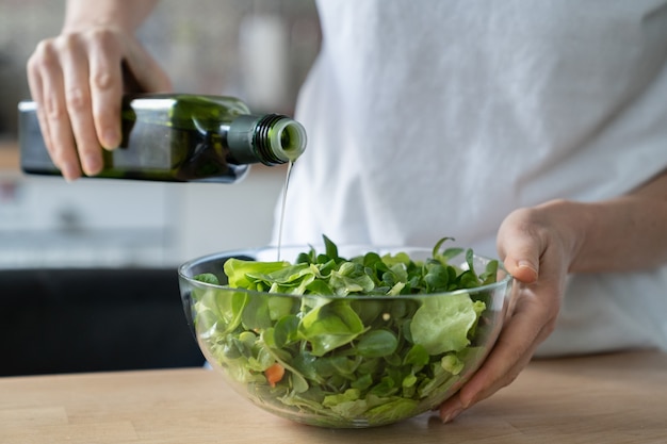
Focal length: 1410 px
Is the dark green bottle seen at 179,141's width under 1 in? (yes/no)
No.
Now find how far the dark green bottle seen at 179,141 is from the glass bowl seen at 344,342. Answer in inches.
12.4
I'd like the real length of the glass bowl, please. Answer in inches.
7.7
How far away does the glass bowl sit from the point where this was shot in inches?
35.4
